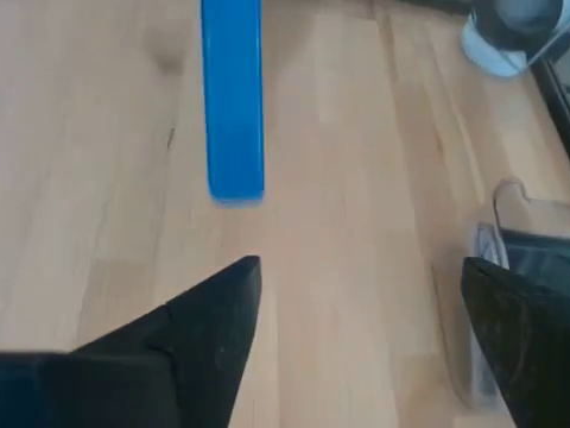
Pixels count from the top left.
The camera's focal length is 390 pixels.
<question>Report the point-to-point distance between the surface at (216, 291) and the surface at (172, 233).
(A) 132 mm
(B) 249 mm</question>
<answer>(B)</answer>
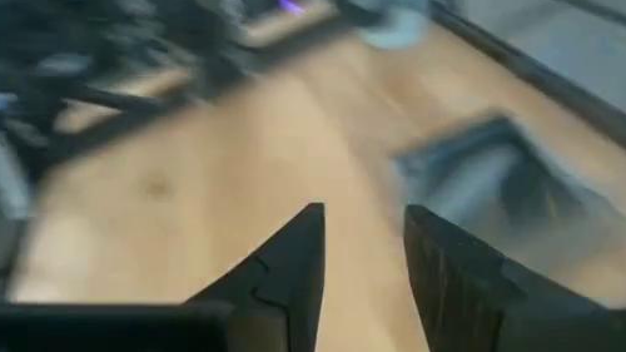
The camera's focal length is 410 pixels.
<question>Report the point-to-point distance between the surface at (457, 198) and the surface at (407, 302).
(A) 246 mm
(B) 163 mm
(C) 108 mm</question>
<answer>(C)</answer>
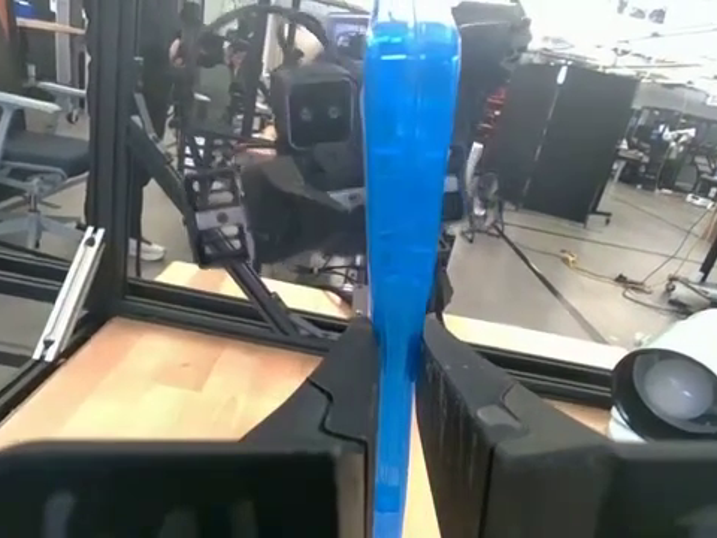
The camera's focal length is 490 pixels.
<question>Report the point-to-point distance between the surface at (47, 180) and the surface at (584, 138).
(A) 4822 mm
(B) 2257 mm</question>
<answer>(A)</answer>
